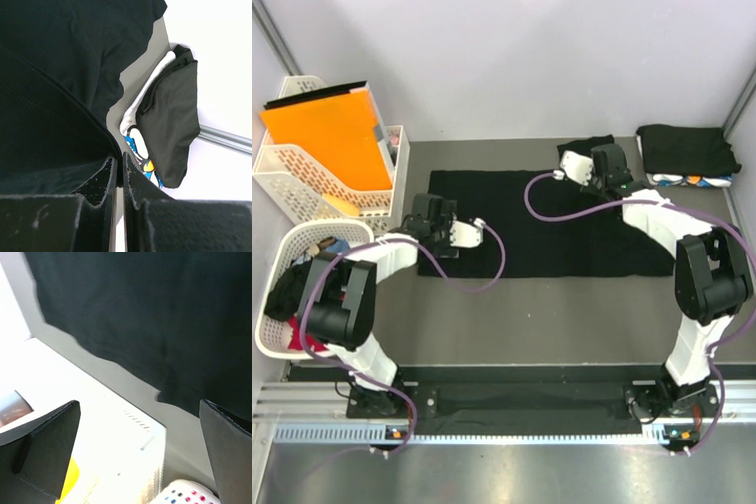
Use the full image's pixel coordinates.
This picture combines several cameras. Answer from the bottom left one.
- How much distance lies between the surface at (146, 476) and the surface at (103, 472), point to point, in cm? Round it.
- 9cm
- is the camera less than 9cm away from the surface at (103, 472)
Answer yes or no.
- No
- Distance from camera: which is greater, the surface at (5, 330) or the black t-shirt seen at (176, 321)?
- The surface at (5, 330)
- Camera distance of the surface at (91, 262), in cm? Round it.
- 18cm
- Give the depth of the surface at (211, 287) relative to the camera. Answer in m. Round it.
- 0.11m
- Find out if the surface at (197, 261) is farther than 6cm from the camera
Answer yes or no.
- Yes
